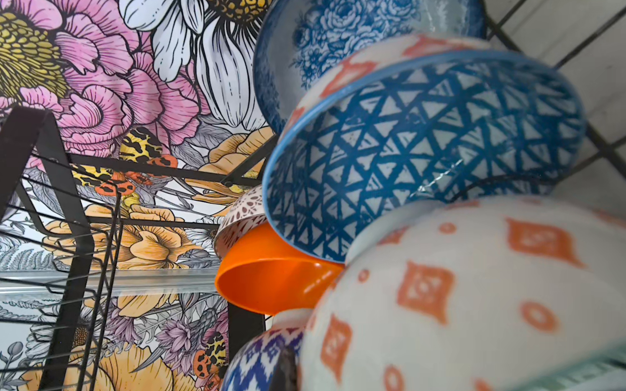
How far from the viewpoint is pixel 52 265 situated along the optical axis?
53.2cm

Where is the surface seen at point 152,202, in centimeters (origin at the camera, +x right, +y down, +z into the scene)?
(-26.0, 1.1, 44.4)

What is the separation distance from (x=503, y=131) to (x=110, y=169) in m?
0.434

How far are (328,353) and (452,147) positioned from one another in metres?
0.112

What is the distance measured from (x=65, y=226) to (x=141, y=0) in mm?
396

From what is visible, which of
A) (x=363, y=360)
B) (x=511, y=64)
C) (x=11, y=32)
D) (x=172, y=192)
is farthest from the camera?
(x=172, y=192)

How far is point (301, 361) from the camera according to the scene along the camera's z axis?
0.074 m

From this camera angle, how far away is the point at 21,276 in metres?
0.530

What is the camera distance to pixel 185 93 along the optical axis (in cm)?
30.7

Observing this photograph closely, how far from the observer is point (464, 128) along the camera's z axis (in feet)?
0.422

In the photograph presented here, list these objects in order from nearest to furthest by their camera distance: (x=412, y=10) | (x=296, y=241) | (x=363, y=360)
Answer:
(x=363, y=360) < (x=296, y=241) < (x=412, y=10)

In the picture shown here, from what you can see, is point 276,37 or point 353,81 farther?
point 276,37

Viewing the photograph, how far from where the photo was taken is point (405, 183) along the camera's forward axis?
0.518 feet

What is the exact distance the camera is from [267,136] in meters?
0.380

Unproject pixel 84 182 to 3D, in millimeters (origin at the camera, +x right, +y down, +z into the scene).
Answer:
(-318, -17, 381)

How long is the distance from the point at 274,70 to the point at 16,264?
0.662m

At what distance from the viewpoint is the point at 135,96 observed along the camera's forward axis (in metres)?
0.298

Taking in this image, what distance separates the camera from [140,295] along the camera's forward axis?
625 mm

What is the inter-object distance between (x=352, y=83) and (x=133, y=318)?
713 mm

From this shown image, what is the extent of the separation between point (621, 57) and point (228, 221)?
0.206 meters

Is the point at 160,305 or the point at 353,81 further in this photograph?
the point at 160,305

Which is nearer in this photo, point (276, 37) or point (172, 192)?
point (276, 37)

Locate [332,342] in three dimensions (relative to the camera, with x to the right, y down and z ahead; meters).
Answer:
(0.004, 0.031, 0.063)
